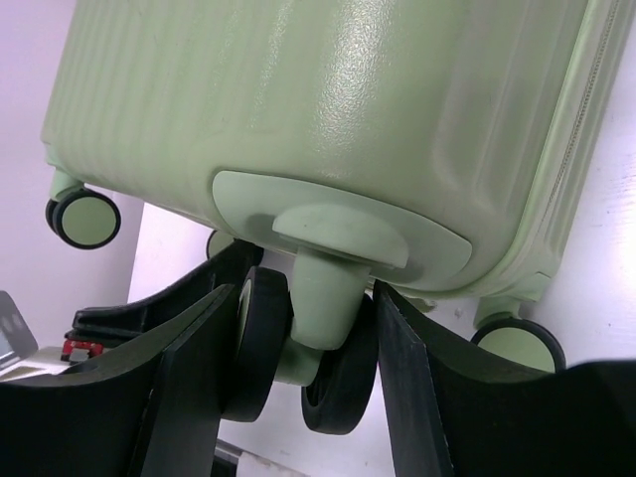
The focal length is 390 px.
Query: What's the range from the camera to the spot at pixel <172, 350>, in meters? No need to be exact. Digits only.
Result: 0.08
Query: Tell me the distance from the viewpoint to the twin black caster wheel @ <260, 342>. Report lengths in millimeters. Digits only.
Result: 123
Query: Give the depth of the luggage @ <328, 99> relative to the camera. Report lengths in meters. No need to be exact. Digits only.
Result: 0.11
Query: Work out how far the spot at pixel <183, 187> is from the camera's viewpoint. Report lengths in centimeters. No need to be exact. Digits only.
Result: 15
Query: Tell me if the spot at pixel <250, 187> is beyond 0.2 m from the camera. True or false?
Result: False.
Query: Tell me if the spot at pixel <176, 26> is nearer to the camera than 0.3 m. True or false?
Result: True.
